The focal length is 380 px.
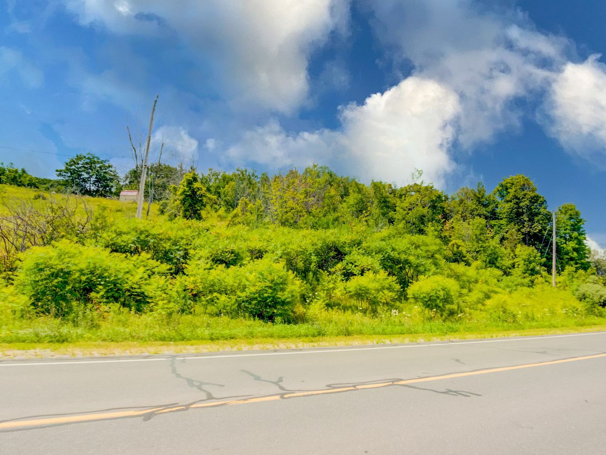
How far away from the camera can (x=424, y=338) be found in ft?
45.4

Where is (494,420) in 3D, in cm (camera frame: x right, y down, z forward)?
(261, 263, 493)

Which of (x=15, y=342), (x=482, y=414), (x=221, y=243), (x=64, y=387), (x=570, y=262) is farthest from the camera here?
(x=570, y=262)

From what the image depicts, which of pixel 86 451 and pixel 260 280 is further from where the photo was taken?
pixel 260 280

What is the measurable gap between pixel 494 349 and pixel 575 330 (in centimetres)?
1129

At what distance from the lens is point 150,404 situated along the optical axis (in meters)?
5.39

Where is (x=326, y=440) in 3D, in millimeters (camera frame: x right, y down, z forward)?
(275, 2370, 4182)

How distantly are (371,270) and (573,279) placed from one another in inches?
1313

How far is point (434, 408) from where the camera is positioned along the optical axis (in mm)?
5363

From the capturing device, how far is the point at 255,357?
9234 millimetres

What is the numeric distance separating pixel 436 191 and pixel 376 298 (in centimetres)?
3687

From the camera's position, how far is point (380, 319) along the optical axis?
18181 mm

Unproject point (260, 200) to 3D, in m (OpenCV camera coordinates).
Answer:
(-4.47, -2.88, 41.09)

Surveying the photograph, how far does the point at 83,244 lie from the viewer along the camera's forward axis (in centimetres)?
1810

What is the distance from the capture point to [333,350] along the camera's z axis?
35.1ft

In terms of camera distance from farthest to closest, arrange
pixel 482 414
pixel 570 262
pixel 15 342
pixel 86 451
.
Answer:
pixel 570 262, pixel 15 342, pixel 482 414, pixel 86 451

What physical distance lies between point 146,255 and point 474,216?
50.7m

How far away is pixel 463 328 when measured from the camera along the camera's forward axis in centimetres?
1672

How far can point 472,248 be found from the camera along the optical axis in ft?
147

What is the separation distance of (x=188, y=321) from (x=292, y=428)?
33.1 ft

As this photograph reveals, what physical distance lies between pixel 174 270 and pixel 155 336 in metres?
7.91

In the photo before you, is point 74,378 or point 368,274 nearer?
point 74,378

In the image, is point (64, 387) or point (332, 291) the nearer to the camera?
point (64, 387)
